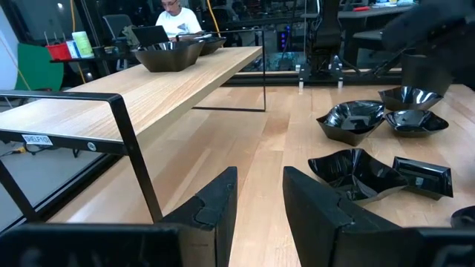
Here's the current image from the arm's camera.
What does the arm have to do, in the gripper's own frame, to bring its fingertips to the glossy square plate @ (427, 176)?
0.230 m right; 0.098 m down; 0.173 m forward
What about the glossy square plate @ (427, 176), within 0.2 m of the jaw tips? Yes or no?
No
